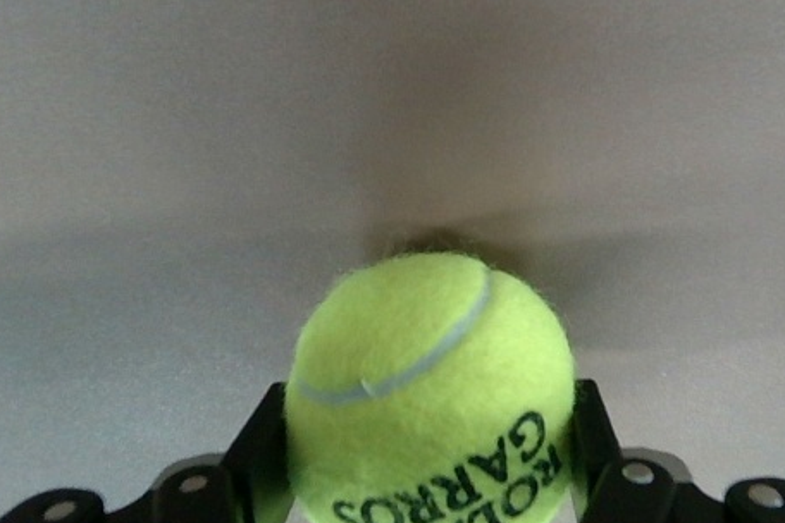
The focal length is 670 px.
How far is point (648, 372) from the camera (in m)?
0.181
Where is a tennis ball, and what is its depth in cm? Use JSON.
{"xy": [429, 391], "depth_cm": 11.3}
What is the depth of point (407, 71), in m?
0.136
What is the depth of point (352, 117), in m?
0.142
